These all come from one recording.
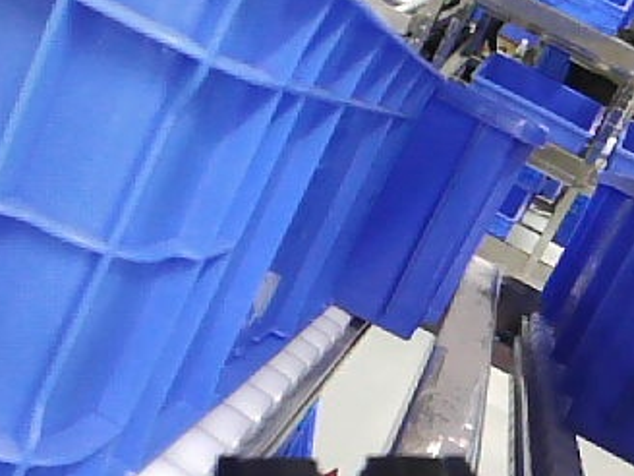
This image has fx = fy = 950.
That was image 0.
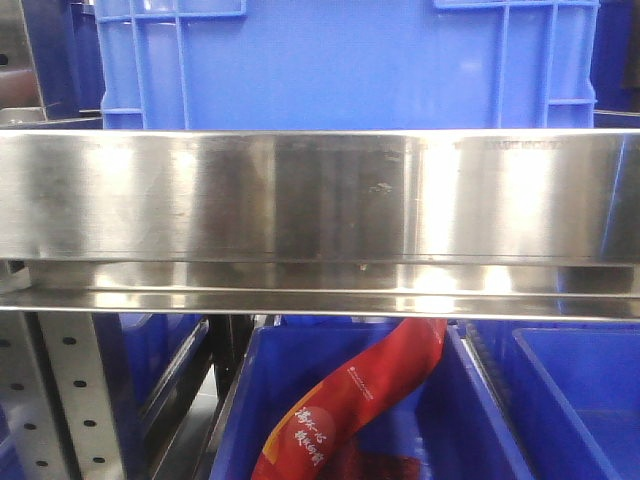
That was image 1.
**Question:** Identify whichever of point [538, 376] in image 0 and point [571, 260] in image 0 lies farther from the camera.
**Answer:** point [571, 260] in image 0

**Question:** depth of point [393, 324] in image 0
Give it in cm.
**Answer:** 61.3 centimetres

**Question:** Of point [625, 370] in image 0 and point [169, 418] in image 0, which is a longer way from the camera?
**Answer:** point [625, 370] in image 0

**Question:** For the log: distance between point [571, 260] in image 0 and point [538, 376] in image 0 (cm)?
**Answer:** 18.8 centimetres

